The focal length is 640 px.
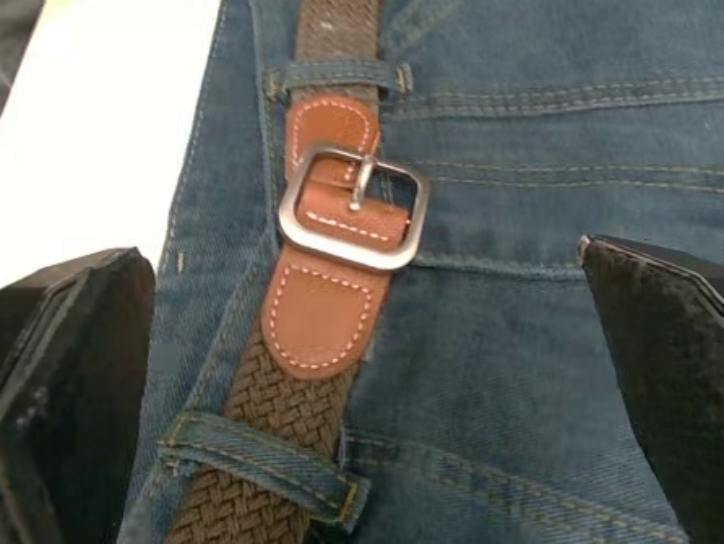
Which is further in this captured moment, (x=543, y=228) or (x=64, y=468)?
(x=543, y=228)

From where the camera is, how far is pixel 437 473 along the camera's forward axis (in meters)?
0.158

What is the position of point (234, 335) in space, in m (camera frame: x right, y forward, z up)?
(-0.034, 0.171, -0.017)

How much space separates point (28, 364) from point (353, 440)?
0.109 metres

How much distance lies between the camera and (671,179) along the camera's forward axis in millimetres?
196

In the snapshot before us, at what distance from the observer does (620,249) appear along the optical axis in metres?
0.093

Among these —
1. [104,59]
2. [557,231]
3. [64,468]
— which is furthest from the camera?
[104,59]

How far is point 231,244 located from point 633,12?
164 millimetres

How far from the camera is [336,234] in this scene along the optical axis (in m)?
0.169

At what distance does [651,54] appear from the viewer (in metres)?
0.218

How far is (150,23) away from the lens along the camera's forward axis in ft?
0.834

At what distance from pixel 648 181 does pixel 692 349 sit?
136mm

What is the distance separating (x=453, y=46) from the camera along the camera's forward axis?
0.225 metres

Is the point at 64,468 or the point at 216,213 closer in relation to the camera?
the point at 64,468

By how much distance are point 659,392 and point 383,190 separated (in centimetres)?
11.6

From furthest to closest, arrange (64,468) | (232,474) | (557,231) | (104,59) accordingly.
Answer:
(104,59), (557,231), (232,474), (64,468)

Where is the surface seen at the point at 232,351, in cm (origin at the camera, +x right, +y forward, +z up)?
(-3.4, 16.9, -2.1)

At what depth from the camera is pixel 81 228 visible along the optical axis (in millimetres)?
212

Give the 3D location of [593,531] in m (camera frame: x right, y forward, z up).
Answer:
(0.054, 0.154, -0.060)

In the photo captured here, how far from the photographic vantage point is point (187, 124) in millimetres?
224

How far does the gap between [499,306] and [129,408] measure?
4.67 inches
